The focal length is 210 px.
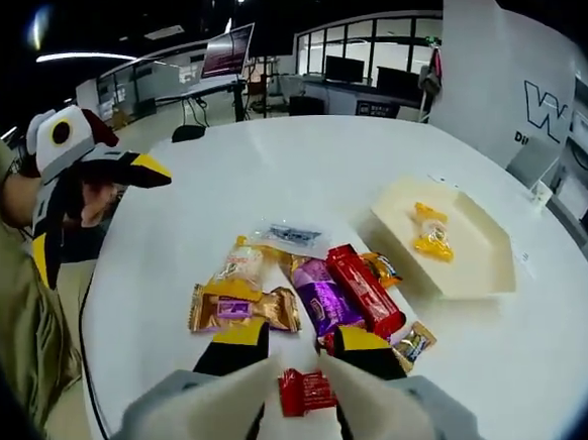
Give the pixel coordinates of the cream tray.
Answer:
[489, 280]

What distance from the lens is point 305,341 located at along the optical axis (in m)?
0.137

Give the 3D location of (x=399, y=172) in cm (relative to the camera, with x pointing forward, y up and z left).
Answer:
(35.4, 9.1, -19.4)

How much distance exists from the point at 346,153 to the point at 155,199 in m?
0.352

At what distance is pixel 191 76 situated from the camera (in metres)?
3.620

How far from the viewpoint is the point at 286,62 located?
3.905 m

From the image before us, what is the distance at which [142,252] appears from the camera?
0.196 m

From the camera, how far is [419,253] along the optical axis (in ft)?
0.639

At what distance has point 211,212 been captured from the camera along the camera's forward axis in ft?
0.824

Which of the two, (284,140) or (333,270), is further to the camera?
(284,140)

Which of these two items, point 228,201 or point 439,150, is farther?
point 439,150

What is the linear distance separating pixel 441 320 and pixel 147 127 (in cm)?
509.6

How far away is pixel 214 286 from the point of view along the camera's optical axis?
0.157 m

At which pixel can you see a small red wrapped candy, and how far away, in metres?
(303, 392), 0.099 metres

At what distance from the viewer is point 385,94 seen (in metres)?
1.883

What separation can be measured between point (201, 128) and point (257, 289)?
506 mm

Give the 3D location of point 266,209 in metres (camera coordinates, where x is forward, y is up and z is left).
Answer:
(0.256, 0.013, 0.033)

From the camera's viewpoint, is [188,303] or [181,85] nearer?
[188,303]

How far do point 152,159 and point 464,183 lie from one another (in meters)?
0.540
